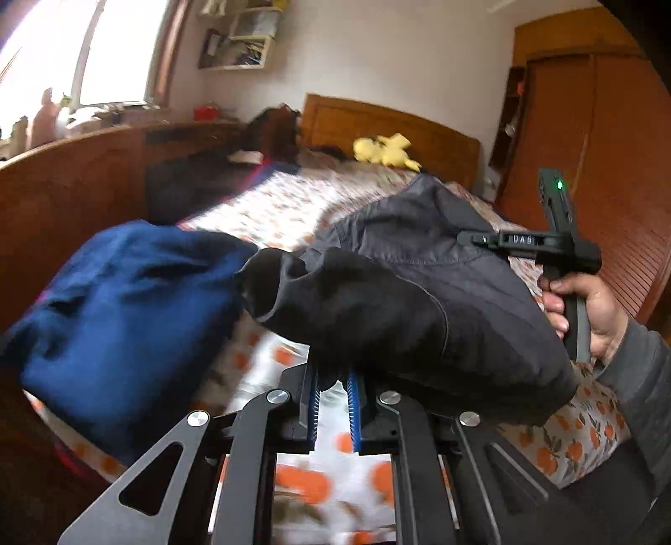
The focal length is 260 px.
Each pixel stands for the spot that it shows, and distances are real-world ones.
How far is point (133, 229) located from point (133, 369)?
8.20 inches

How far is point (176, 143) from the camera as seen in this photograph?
969 mm

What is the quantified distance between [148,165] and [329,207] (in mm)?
848

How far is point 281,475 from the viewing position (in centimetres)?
14.7

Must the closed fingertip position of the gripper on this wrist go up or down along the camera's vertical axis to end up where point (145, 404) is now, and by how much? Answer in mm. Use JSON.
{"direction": "down", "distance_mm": 54}

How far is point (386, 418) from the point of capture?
70 millimetres

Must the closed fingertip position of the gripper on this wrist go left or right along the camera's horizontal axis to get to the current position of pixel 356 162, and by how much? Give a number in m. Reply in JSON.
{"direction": "right", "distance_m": 0.146}

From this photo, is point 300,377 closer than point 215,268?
Yes

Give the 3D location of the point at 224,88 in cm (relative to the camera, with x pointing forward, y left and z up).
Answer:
(158.3, 93.0, 164.2)

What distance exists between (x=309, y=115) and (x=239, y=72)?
779 mm

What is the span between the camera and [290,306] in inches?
3.31

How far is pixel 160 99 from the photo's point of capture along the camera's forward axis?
107.3 centimetres

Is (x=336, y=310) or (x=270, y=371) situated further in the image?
(x=270, y=371)

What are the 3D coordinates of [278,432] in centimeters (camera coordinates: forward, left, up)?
(6.4, 1.6, -4.3)

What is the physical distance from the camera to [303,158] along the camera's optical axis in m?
1.476

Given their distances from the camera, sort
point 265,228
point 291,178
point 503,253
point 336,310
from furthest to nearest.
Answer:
point 291,178 > point 265,228 > point 503,253 > point 336,310

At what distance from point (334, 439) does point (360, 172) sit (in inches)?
62.10

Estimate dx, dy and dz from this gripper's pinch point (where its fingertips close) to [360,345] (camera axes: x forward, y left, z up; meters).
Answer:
(-0.045, -0.009, 0.013)

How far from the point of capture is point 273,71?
1538 millimetres

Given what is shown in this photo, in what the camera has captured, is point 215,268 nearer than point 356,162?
Yes

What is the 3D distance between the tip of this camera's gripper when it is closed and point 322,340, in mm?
46

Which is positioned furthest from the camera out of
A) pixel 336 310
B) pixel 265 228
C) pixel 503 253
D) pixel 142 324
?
pixel 265 228

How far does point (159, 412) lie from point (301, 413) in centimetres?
15.1

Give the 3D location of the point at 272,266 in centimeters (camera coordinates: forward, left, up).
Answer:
(9.4, 2.3, 0.6)

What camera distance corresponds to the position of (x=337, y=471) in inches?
6.18

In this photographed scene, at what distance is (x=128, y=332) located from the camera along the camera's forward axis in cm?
16.3

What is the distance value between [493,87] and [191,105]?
254.7 cm
